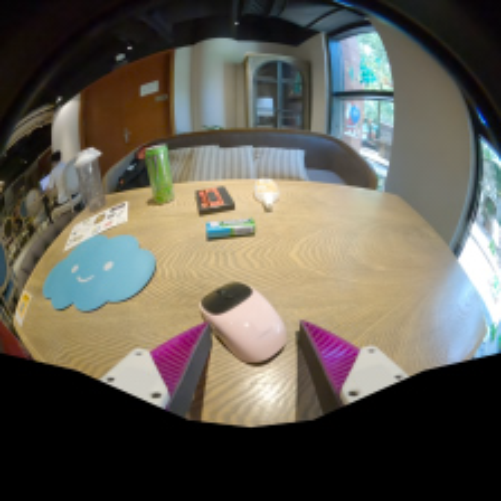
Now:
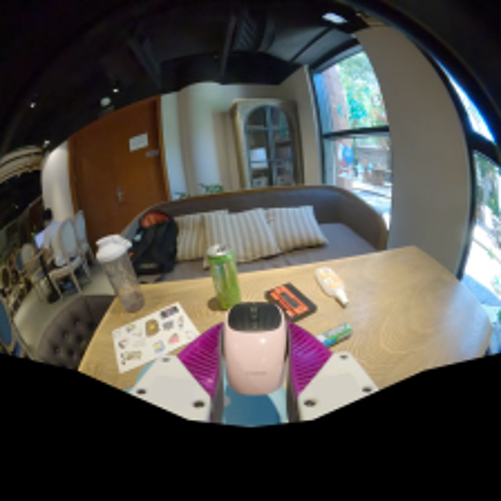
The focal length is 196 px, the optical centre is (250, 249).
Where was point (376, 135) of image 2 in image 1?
[383, 99]
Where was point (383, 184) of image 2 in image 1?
[386, 146]
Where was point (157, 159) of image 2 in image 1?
[166, 103]
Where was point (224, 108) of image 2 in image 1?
[237, 60]
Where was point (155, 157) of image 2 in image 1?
[164, 101]
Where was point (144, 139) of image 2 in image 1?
[155, 86]
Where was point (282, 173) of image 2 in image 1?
[291, 124]
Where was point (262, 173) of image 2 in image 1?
[267, 120]
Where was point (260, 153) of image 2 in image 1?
[267, 102]
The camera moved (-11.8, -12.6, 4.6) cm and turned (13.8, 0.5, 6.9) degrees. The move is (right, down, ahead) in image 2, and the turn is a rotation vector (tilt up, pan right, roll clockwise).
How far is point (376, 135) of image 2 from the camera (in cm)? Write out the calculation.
Same point in image 1: (383, 99)
Lens distortion: too large to triangulate
Depth by eye: about 115.9 cm
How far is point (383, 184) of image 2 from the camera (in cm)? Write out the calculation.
Same point in image 1: (386, 146)
Lens distortion: too large to triangulate
Depth by eye: about 130.5 cm
